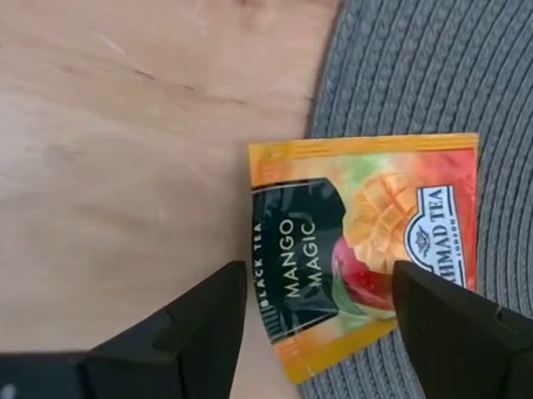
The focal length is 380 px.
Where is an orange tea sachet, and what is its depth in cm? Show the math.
Pixel: (366, 199)
Edge pixels: (363, 138), (368, 344)
Apparent span = sqrt((368 - 363)**2 + (344 - 138)**2) = 206 px
True span ~ 5.7 cm
Distance = focal length * true span / apparent span = 380 * 5.7 / 206 = 10.5 cm
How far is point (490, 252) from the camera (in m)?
0.140
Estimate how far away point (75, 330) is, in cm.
9.9
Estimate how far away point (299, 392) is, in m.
0.130
